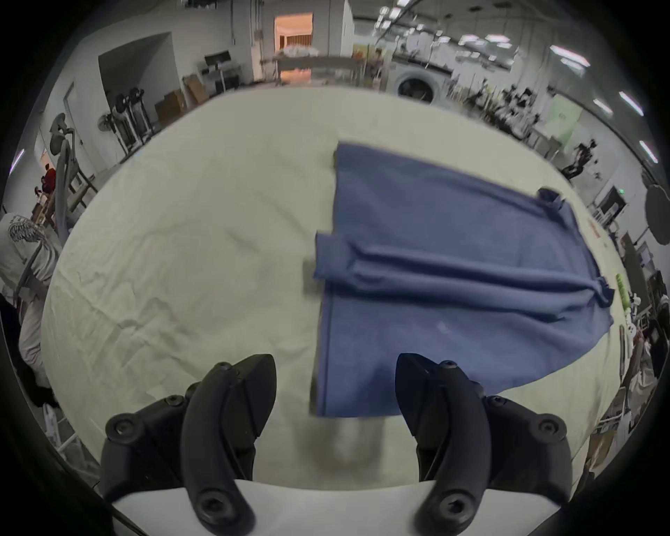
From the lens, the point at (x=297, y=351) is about twelve centimetres away.
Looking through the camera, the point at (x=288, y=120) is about thirty-two centimetres away.
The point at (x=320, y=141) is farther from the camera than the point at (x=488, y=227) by six centimetres.
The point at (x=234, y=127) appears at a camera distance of thirty centimetres.
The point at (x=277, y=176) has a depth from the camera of twenty-one centimetres.
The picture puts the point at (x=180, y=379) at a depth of ten centimetres.
